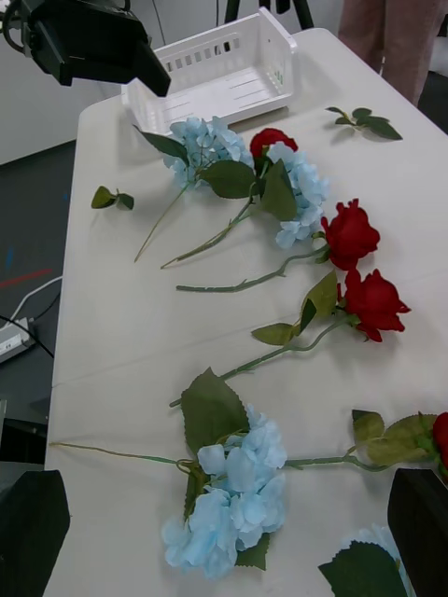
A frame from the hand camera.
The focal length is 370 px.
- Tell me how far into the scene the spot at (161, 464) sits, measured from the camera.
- 16.9 in
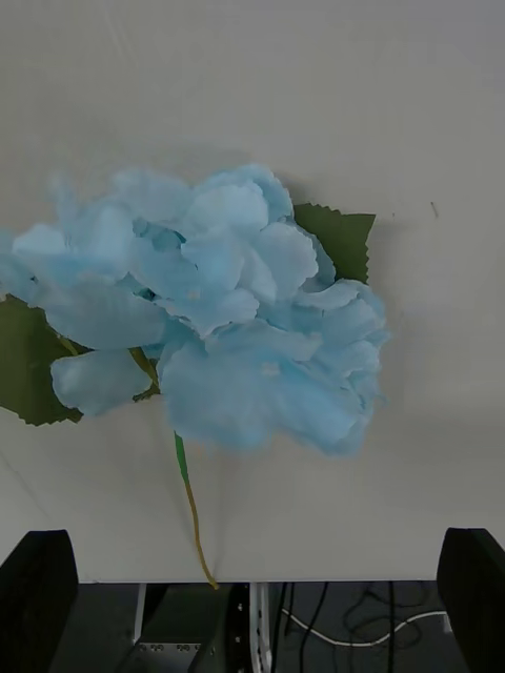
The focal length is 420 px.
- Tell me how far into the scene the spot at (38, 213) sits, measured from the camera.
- 7.6 in
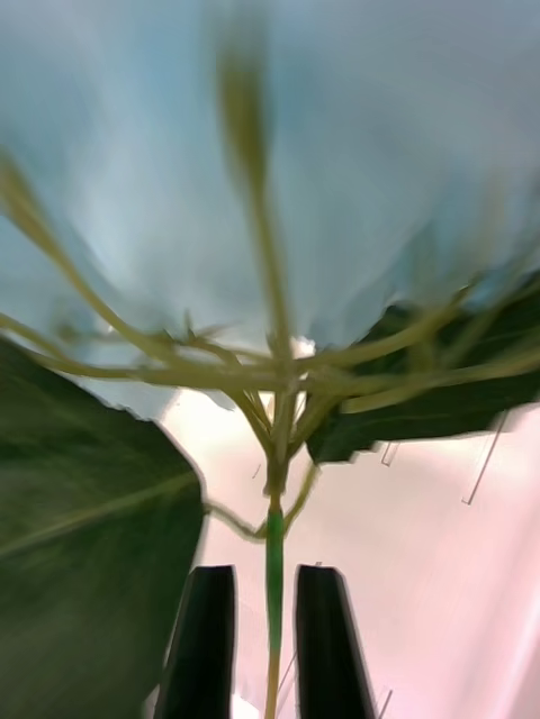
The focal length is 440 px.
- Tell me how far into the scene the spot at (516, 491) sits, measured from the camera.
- 9.4 in
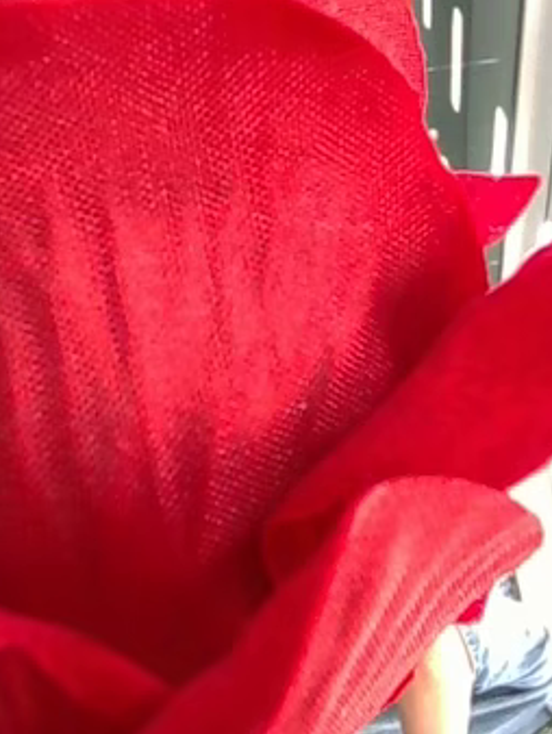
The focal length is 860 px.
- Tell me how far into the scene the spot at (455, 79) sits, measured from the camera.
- 252.2 in
